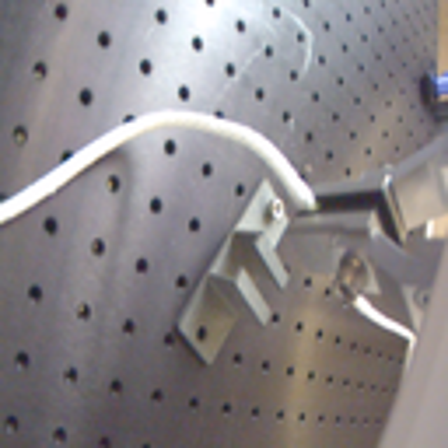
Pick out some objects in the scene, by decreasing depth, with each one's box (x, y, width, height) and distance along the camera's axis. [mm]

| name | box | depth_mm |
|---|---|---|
| blue and black object | [420, 74, 28, 45] | 361 |
| metal bracket | [178, 182, 112, 182] | 192 |

